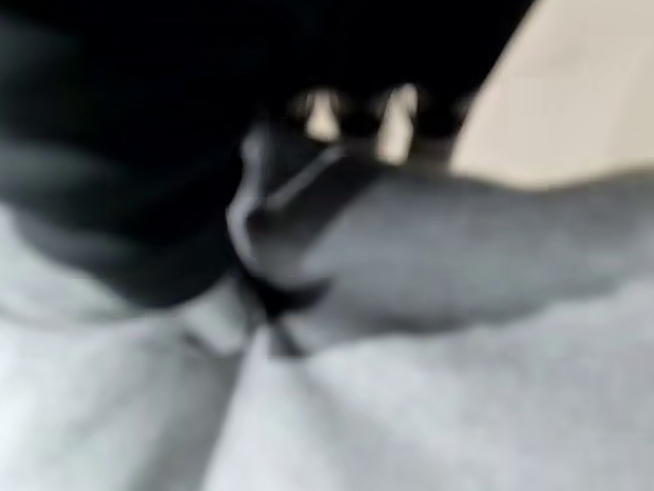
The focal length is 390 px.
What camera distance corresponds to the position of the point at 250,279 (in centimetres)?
9.6

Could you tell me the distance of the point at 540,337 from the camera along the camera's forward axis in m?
0.081

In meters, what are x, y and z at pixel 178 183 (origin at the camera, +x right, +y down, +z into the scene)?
(-0.023, -0.009, 0.061)

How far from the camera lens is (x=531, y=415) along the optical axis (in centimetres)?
7.2

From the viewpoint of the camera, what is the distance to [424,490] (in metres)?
0.068

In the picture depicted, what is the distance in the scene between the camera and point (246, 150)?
3.81 inches

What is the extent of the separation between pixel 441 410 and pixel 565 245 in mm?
45

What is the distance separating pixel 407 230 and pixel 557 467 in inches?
2.19

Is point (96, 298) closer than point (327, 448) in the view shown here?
No

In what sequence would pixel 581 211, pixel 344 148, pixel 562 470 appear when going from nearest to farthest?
pixel 562 470 < pixel 581 211 < pixel 344 148

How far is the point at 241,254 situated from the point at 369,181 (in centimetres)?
3.7

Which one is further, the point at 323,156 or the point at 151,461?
the point at 323,156

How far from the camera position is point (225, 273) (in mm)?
83

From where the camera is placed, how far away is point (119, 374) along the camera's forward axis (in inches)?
3.54

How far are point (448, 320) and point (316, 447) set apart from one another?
0.126ft

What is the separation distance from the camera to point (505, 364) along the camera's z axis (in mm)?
78

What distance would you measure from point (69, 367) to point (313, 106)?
0.320ft

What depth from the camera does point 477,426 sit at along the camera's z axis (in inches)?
2.85

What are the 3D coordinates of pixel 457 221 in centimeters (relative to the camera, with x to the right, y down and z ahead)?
(3.1, -0.5, 9.4)

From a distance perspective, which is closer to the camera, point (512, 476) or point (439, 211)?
point (512, 476)

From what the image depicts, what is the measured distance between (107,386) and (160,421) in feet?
0.051

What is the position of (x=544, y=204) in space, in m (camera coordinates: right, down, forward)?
(0.049, -0.009, 0.091)

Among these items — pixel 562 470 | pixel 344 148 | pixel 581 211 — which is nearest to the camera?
pixel 562 470
